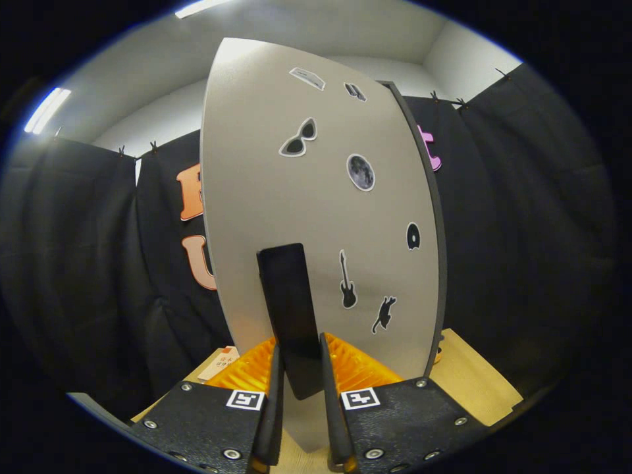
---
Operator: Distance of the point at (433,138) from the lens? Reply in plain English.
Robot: Approximately 79.5 centimeters.
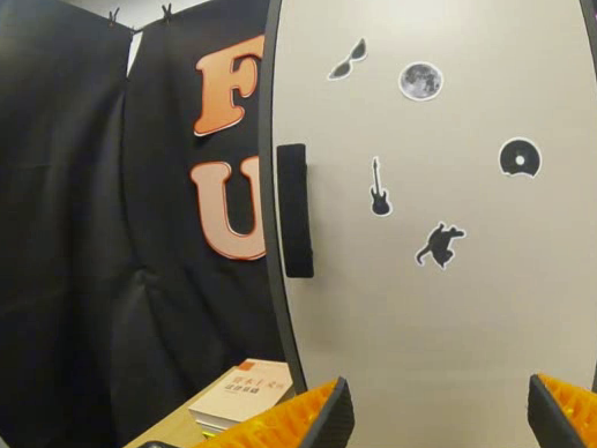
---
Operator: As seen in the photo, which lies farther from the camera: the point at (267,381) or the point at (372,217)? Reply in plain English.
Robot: Probably the point at (267,381).
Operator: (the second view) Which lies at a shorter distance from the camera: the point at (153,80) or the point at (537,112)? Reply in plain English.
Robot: The point at (537,112), by the look of it.
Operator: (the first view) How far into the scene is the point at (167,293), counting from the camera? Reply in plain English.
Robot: It's about 74.4 centimeters away.
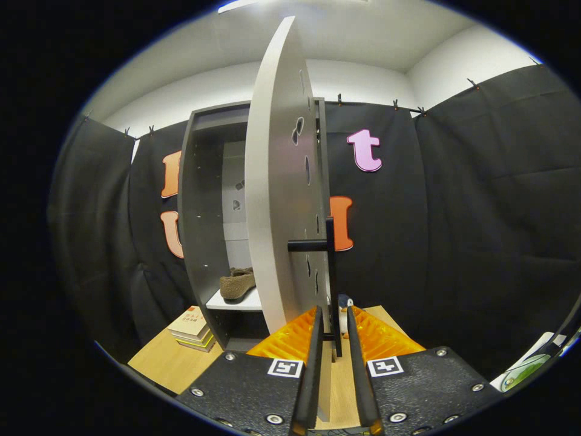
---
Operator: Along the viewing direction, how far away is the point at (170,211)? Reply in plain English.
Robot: 77.9 centimeters from the camera.
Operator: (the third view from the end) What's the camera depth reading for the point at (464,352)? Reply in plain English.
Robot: Looks like 41.7 centimeters.
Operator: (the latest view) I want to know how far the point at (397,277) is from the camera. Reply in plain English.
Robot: Roughly 80.1 centimeters.
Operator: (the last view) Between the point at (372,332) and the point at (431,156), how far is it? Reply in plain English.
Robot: About 107.8 centimeters apart.
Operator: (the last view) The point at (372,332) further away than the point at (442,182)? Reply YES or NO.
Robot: NO.
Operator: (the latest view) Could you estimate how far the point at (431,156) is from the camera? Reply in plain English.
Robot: Depth: 79.7 centimeters.
